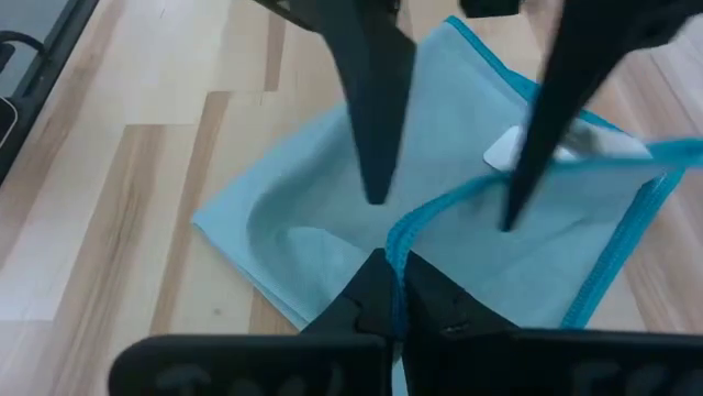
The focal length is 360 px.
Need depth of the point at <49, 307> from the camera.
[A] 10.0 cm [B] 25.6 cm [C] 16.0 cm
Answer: [C] 16.0 cm
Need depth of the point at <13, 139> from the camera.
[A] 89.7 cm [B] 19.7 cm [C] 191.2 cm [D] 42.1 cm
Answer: [B] 19.7 cm
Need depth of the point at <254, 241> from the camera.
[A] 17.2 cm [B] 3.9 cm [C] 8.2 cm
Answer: [A] 17.2 cm
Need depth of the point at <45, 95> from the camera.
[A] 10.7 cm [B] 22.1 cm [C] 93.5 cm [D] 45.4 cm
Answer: [B] 22.1 cm
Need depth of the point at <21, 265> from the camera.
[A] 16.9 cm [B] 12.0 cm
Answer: [A] 16.9 cm
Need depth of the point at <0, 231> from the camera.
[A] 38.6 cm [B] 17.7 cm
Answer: [B] 17.7 cm
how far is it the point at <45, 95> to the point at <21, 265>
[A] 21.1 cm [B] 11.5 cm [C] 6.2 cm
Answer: [B] 11.5 cm
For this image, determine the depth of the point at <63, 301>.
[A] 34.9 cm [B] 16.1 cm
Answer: [B] 16.1 cm
